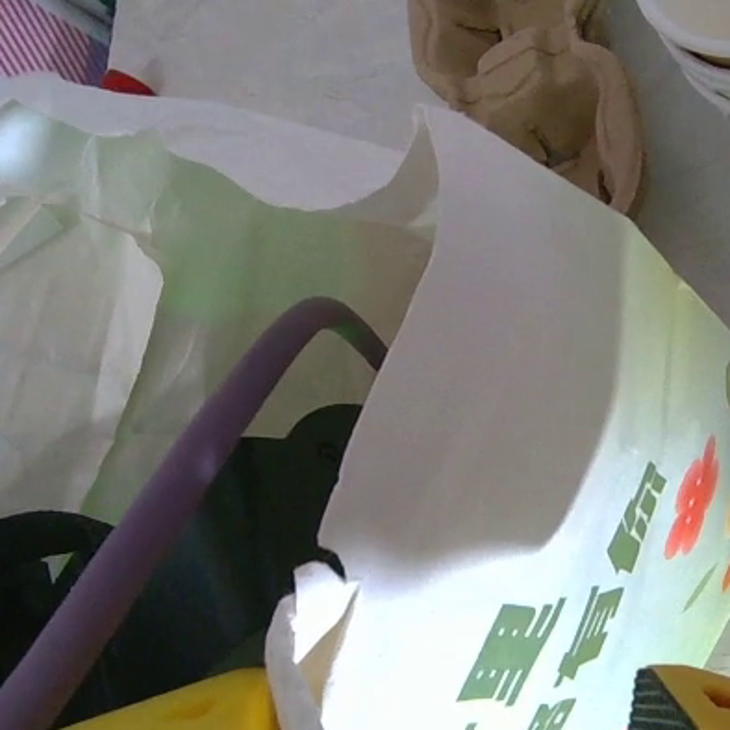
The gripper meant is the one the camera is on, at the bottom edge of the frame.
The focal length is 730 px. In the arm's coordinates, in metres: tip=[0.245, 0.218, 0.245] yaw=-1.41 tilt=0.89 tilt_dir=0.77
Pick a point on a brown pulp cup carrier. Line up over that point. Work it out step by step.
Brown pulp cup carrier: at (506, 54)
Going straight down, the gripper lands at: (458, 707)
Error right in the picture ~ -0.086 m (measured in the arm's xy plane; from this camera angle, the point appears right of the landing spot)
Error up in the picture ~ 0.258 m
Picture right, in the arm's axes = (cos(yaw), sin(yaw)) = (cos(-1.41), sin(-1.41)) = (0.160, -0.987)
Picture up, in the arm's axes = (-sin(yaw), cos(yaw)) = (0.987, 0.160)
Move = error right * picture right + error up * picture up = -0.086 * (0.160, -0.987) + 0.258 * (0.987, 0.160) = (0.241, 0.126) m
New position = tip + move = (0.245, 0.218) + (0.241, 0.126) = (0.486, 0.344) m
Length of the move = sqrt(0.241**2 + 0.126**2) = 0.272 m
Lined up before the move (within 0.02 m)? 0.272 >= 0.02, so no
